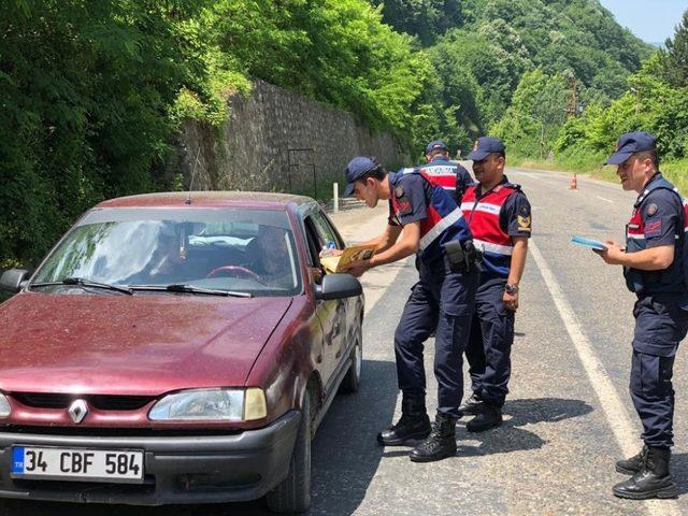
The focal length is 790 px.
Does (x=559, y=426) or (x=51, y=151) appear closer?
(x=559, y=426)

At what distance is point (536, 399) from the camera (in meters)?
5.66

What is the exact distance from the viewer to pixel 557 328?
26.2 ft

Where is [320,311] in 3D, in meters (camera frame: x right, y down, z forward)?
(-0.13, 0.29, 4.37)

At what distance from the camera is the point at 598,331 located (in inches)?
308

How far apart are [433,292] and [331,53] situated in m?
27.9

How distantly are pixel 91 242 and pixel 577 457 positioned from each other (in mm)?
3094

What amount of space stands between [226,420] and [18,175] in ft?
20.4

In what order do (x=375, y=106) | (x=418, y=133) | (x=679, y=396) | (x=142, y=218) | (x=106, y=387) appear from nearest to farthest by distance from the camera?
(x=106, y=387) → (x=142, y=218) → (x=679, y=396) → (x=375, y=106) → (x=418, y=133)

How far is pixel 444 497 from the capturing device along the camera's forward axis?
3.96 m

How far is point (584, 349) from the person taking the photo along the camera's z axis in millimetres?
7051

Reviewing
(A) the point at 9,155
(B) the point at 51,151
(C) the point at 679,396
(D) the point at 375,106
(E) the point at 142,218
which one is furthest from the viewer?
(D) the point at 375,106

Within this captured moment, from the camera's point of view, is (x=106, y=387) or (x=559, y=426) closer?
(x=106, y=387)

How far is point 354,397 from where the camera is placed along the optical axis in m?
5.73

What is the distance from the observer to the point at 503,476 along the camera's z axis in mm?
4250

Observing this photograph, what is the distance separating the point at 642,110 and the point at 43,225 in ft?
165

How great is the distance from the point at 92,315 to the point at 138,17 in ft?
19.0

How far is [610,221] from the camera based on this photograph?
767 inches

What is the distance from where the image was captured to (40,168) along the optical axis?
9.45 metres

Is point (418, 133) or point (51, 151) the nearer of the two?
point (51, 151)

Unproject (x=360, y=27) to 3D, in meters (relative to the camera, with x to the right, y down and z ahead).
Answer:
(0.72, -9.91, 33.88)

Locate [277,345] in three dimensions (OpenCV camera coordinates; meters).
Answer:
(-0.30, 0.39, 3.54)

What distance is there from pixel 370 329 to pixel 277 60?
19808 mm
